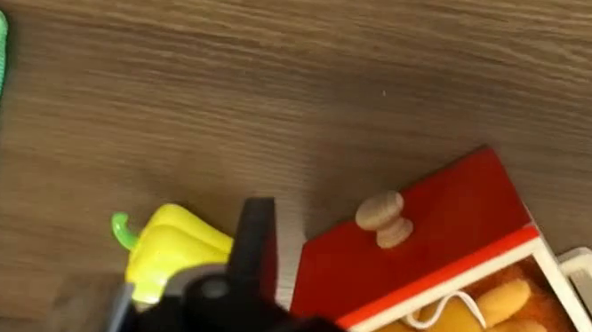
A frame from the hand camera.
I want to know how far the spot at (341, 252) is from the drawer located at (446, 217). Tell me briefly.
approx 0.061 meters
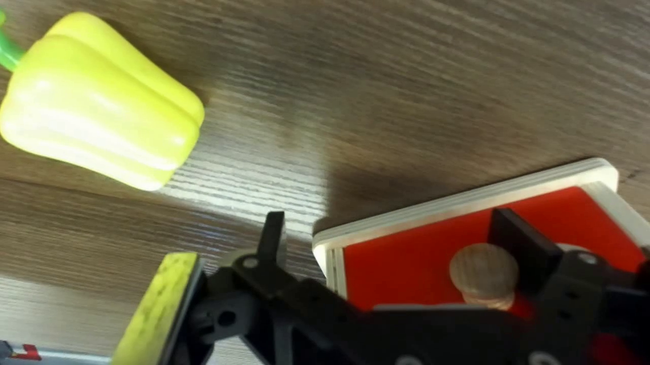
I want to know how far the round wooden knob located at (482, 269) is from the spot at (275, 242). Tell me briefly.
approx 0.081 meters
